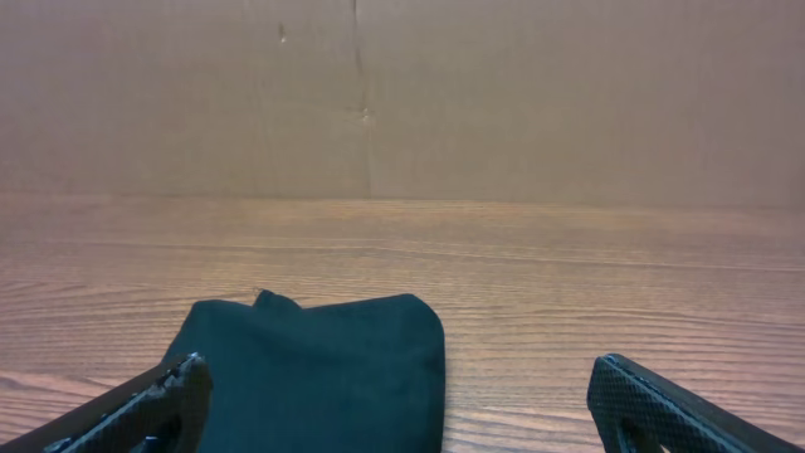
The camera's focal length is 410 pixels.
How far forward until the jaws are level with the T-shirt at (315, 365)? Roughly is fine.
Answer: 13 cm
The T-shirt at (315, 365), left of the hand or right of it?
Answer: Left
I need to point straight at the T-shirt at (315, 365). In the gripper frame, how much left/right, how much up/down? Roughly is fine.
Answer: Left: 5 cm, down: 12 cm
